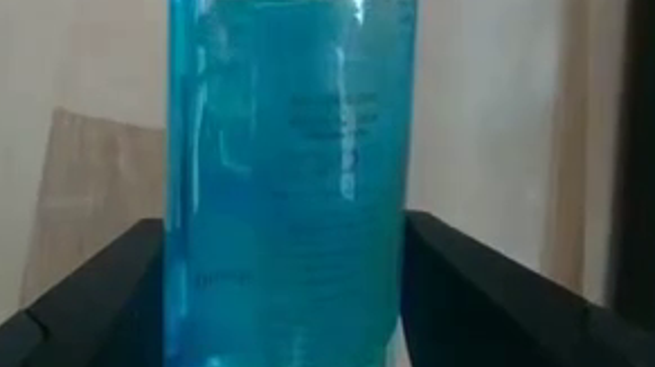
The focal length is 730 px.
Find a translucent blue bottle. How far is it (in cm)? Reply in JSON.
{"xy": [293, 1], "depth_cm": 8.7}
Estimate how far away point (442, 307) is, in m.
0.09
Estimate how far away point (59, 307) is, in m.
0.07
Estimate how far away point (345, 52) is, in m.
0.09
